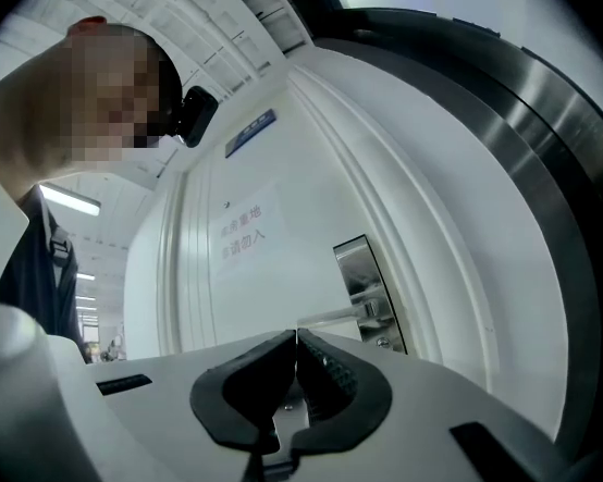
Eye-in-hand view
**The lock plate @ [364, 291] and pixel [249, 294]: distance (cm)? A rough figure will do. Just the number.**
27

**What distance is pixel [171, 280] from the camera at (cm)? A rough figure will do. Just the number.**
59

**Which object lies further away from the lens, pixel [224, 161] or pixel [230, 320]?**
pixel [224, 161]

